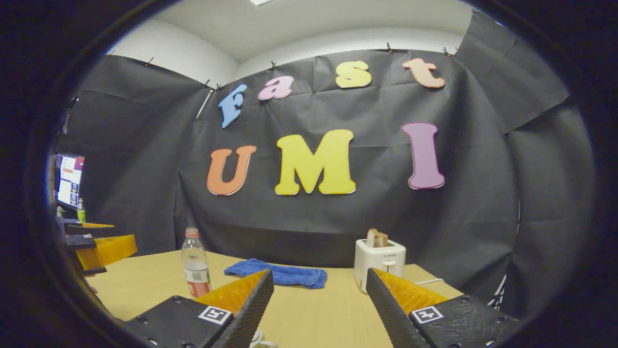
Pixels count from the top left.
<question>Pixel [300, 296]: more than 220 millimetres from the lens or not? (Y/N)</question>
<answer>Y</answer>
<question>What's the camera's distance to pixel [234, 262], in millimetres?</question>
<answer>659 millimetres</answer>
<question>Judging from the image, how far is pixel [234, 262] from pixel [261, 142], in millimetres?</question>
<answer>681 millimetres</answer>
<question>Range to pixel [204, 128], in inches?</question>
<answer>46.6 inches</answer>
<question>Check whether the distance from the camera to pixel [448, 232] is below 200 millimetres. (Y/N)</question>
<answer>N</answer>
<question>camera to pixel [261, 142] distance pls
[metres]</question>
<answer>0.939 metres</answer>
